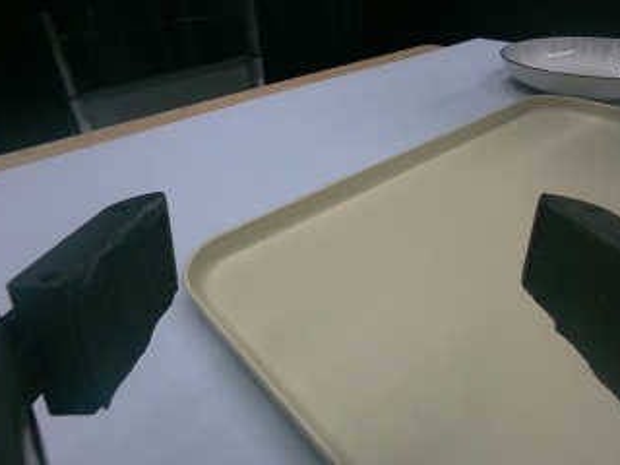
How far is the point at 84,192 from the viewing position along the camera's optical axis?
30.3 centimetres

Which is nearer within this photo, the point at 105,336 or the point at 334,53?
the point at 105,336

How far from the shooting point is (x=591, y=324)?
7.7 centimetres

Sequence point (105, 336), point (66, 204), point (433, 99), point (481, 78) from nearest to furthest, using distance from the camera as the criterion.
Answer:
point (105, 336)
point (66, 204)
point (433, 99)
point (481, 78)

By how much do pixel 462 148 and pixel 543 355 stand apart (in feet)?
0.659

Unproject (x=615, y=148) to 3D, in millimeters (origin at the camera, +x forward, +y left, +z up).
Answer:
(312, -234, 64)

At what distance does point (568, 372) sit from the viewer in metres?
0.157

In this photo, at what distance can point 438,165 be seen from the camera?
303mm

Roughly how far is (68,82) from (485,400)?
5.486ft

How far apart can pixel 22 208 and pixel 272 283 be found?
0.199m

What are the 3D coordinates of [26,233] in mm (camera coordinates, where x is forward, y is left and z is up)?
(262, 175, -1)

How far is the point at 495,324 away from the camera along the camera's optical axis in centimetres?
17.9

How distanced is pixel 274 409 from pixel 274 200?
152 mm

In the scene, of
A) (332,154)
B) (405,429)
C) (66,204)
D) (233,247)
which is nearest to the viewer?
(405,429)

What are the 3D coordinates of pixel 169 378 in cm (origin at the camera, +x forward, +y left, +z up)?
(16.8, 5.6, -5.8)

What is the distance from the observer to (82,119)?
4.947 ft

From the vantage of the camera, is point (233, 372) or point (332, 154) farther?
point (332, 154)

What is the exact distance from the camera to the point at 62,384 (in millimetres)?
69

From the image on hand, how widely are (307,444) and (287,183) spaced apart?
7.46 inches

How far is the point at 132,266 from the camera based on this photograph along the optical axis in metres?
0.081

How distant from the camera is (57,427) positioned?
0.153m

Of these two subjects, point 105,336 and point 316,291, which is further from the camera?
point 316,291

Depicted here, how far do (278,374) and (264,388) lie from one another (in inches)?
0.60
